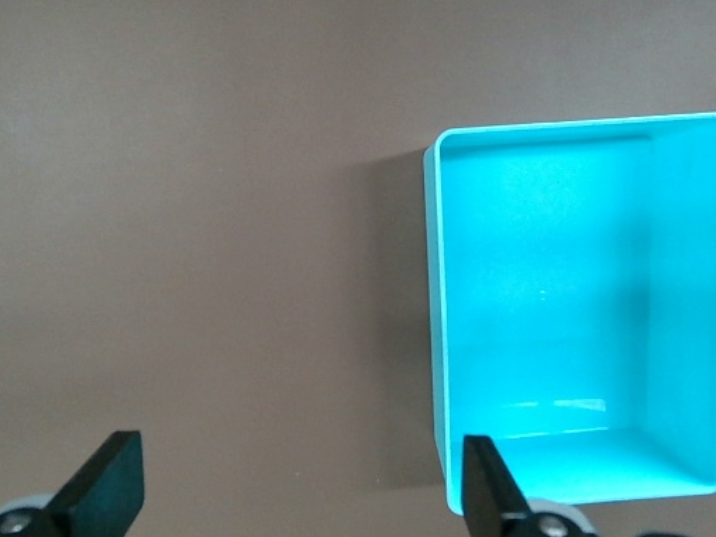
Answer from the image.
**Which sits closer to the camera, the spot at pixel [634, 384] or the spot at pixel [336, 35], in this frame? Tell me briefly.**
The spot at pixel [336, 35], by the look of it.

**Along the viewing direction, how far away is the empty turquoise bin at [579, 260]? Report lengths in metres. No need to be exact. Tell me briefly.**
Somewhere near 0.54 metres.

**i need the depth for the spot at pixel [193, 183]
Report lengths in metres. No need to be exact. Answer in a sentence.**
The spot at pixel [193, 183] sits about 0.50 metres away.

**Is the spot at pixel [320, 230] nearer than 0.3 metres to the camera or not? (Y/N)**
N.

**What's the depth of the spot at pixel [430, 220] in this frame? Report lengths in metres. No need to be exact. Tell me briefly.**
0.47 metres.

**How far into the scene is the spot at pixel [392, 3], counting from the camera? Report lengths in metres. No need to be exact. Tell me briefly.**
0.48 metres, roughly.

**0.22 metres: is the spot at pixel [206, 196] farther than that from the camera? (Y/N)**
Y.

